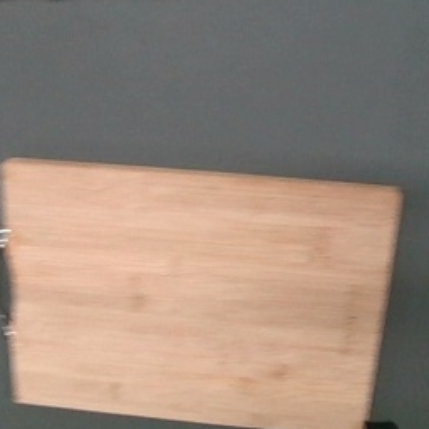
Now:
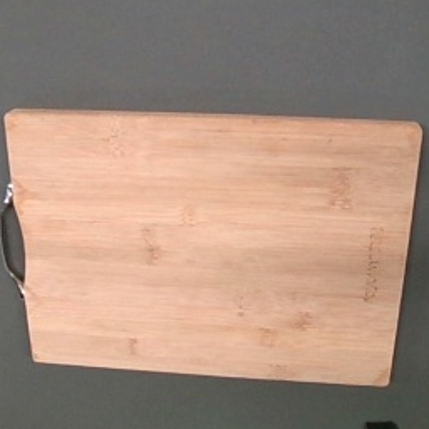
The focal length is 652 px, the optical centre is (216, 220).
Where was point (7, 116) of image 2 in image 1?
[5, 164]
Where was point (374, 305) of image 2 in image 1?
[351, 359]
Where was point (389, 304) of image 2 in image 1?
[365, 358]
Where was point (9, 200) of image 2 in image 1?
[3, 244]
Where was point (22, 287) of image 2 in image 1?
[9, 329]
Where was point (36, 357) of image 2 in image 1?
[18, 398]
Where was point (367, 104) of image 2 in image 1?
[349, 168]
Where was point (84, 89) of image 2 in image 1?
[80, 143]
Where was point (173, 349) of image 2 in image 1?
[154, 395]
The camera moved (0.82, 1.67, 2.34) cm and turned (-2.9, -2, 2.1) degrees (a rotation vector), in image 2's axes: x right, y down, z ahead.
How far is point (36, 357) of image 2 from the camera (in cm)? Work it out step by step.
Same point in image 1: (18, 398)
Lens distortion: small
With the camera's turn undone = (18, 398) rotated by (2.9, 2, -2.1) degrees = (51, 368)
Parallax in x = 51 - 36 = 15 px
Pixels from centre = 51 - 216 = -165 px
Depth = (focal length * move right - pixels from centre * move ahead) / parallax = (652 * 0.82 - (-165) * 2.34) / 15 = (534.64 - (-386.1)) / 15 = 920.74 / 15 = 61.4 cm
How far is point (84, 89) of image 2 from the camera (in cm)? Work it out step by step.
Same point in image 1: (80, 143)
Lens distortion: small
With the camera's turn undone = (80, 143) rotated by (2.9, 2, -2.1) degrees = (99, 115)
Parallax in y = 115 - 89 = 26 px
Pixels from centre = 115 - 220 = -105 px
Depth = (focal length * move down - pixels from centre * move ahead) / parallax = (652 * 1.67 - (-105) * 2.34) / 26 = (1088.84 - (-245.7)) / 26 = 1334.54 / 26 = 51.3 cm
